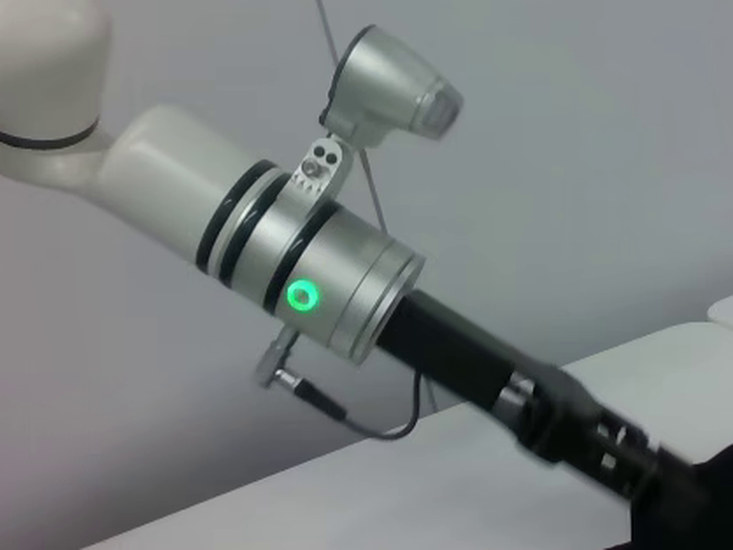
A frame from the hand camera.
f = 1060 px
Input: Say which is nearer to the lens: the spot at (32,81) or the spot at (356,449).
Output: spot at (32,81)
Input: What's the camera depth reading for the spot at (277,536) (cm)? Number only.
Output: 66.6
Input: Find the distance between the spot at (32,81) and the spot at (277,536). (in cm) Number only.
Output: 33.8
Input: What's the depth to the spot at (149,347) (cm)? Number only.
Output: 77.4
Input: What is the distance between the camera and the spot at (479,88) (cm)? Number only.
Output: 78.0
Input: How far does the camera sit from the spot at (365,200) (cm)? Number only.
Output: 78.5
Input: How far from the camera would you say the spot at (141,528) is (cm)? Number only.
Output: 74.0
